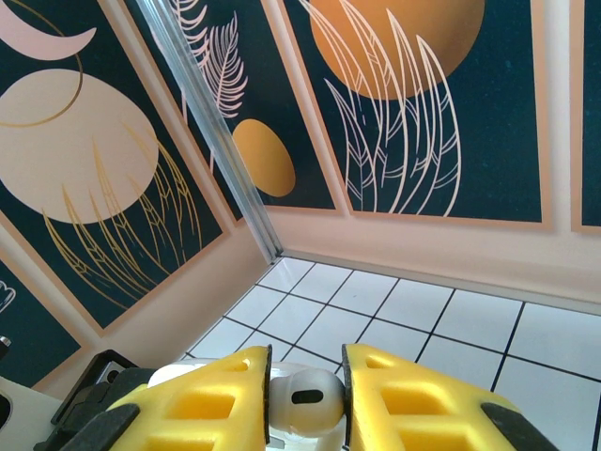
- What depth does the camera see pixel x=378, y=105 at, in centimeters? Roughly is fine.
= 54
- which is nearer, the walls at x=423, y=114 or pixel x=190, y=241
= walls at x=423, y=114
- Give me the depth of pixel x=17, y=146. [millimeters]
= 562
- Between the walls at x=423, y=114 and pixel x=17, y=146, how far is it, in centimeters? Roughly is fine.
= 60
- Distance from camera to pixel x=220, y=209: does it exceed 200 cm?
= no
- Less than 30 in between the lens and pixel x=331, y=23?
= yes
